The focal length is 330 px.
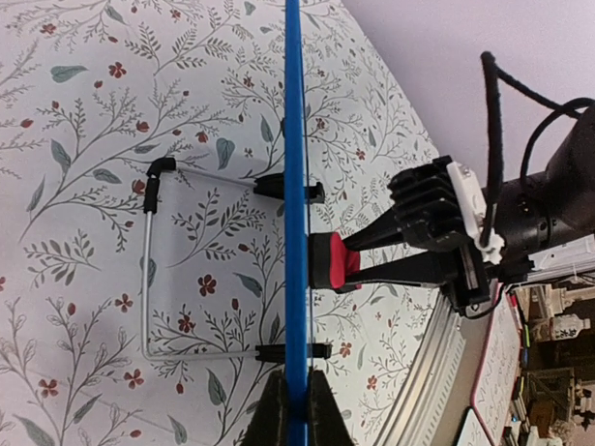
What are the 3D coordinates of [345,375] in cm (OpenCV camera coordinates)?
(5.1, 16.2, 32.2)

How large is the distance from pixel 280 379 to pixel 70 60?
0.285m

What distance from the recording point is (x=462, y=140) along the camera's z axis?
633 millimetres

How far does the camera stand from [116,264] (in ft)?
0.685

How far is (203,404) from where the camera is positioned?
0.728 feet

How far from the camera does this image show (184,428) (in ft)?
0.678

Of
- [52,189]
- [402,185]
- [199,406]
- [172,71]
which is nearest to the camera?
[402,185]

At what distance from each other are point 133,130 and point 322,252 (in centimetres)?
17.8

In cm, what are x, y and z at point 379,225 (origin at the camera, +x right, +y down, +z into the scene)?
(5.6, 0.2, 22.0)

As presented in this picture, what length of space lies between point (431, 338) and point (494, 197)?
0.392 m

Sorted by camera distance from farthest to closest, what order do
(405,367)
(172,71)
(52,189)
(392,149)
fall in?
(392,149) → (405,367) → (172,71) → (52,189)

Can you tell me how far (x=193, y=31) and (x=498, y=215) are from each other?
0.331m

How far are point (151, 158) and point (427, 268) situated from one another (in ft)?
0.721

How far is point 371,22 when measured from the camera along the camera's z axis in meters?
0.580

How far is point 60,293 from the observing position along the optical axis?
0.178 meters

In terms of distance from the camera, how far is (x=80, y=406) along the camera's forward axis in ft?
0.540

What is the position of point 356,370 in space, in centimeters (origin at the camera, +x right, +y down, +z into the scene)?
(6.5, 16.2, 33.5)

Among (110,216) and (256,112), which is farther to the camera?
(256,112)

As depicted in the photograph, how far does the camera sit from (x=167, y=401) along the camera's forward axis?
0.206 m

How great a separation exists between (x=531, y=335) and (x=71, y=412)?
1161 millimetres

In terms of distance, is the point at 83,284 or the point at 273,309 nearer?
the point at 83,284

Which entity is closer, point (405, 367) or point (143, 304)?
point (143, 304)

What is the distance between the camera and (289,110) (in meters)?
0.104
